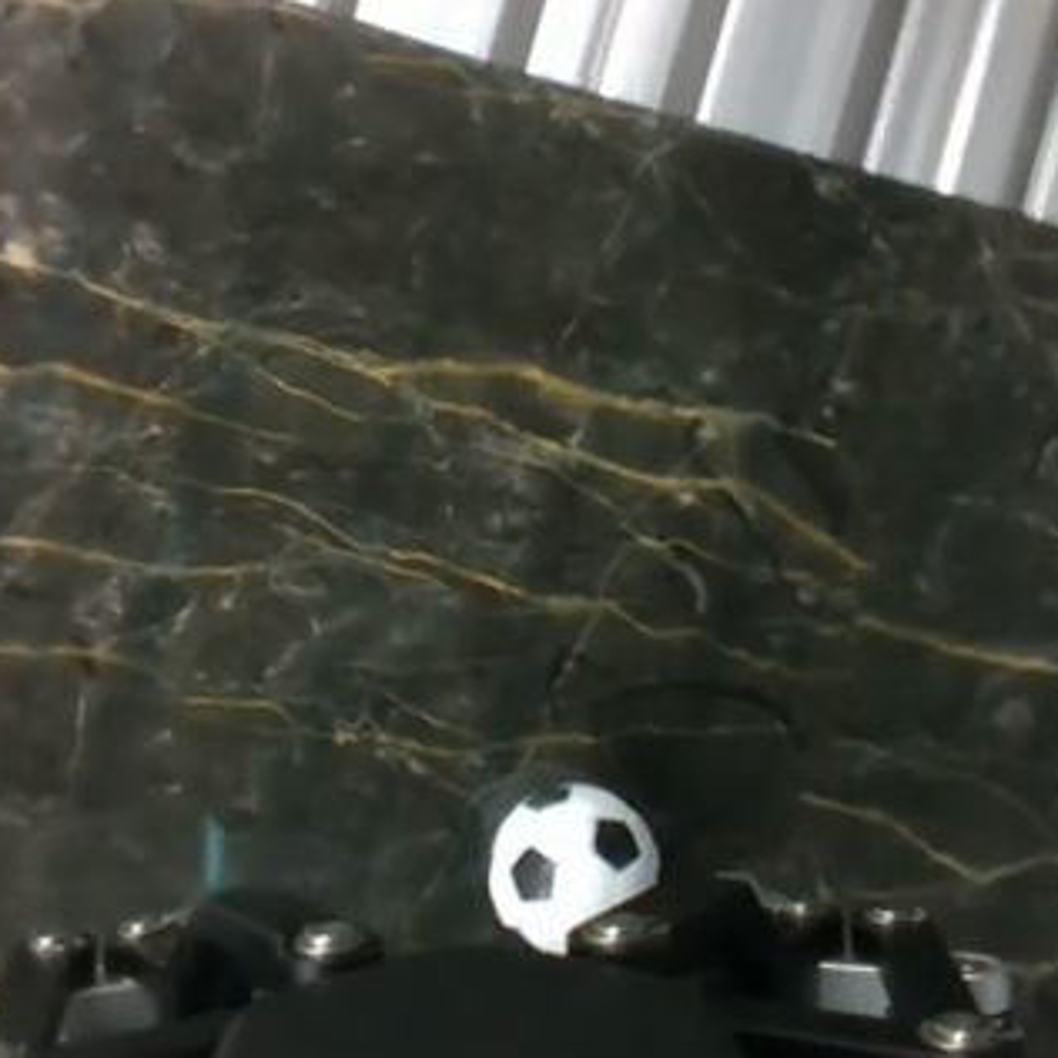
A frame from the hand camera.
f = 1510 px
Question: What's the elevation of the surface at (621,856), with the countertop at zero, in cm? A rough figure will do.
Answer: The surface at (621,856) is 3 cm above the countertop.

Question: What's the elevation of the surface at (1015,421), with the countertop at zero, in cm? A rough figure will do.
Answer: Measured up from the countertop, the surface at (1015,421) is at 0 cm.

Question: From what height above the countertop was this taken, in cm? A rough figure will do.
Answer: The camera is 33 cm above the countertop.

